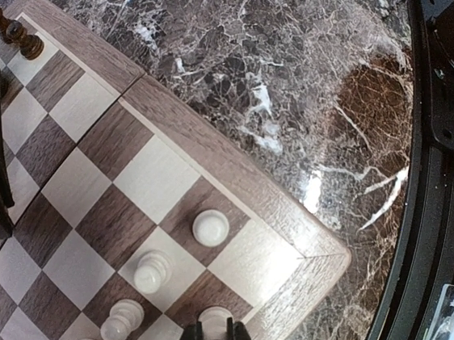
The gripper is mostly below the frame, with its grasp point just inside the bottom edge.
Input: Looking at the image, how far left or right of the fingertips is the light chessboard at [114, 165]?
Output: 1.9 inches to the left
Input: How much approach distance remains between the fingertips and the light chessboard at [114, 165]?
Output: 2.3 inches
